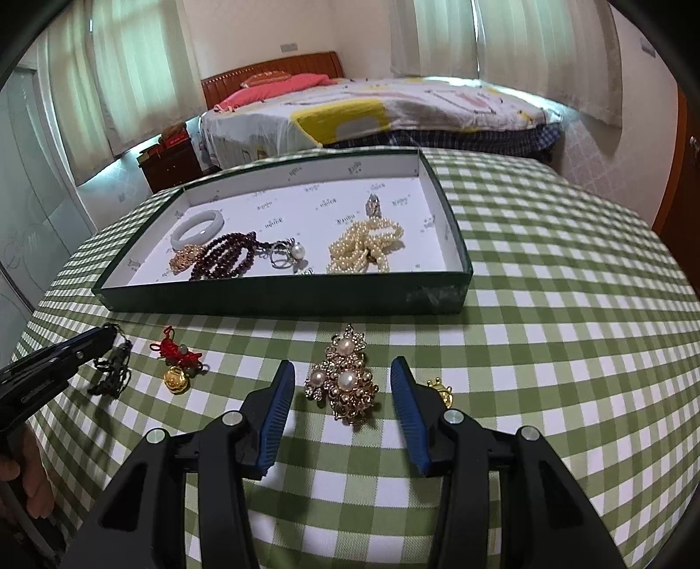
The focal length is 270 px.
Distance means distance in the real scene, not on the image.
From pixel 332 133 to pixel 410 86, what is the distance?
0.773m

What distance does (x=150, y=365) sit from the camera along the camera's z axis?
0.520 ft

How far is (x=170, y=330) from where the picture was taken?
0.577 ft

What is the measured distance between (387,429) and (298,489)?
52 mm

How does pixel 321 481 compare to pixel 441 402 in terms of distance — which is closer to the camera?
pixel 441 402

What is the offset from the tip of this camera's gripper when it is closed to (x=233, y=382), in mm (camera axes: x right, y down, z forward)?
(-64, 11, 14)

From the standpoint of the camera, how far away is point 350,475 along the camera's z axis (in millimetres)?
103

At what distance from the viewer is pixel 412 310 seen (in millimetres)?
155

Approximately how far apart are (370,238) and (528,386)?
0.142 metres

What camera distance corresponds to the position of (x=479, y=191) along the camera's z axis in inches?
9.99

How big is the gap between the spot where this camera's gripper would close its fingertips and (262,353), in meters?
0.054

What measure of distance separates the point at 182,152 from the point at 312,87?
1.126 metres

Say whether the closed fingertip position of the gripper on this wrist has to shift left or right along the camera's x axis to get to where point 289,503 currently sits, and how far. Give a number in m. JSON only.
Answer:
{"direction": "left", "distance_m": 0.024}

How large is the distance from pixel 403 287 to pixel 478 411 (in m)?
0.076

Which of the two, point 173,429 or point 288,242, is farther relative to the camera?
point 288,242

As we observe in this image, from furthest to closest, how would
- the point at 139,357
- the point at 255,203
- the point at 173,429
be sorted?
the point at 255,203 > the point at 139,357 > the point at 173,429

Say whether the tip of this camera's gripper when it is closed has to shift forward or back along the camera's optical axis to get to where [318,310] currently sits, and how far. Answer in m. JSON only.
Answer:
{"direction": "forward", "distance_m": 0.033}

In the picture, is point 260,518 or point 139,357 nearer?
point 260,518

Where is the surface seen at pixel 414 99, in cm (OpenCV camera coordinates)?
(19.1, -52.1, 52.9)

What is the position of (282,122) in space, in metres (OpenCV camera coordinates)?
(-0.116, -0.358, 0.443)

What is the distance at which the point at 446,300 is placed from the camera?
144 mm

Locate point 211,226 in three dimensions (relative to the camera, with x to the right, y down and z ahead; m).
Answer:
(-0.138, -0.080, 0.256)

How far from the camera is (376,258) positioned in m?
0.186

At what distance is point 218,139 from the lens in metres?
1.117

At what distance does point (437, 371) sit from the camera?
132 millimetres

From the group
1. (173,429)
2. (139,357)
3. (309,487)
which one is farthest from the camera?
(139,357)

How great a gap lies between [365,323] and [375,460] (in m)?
0.080
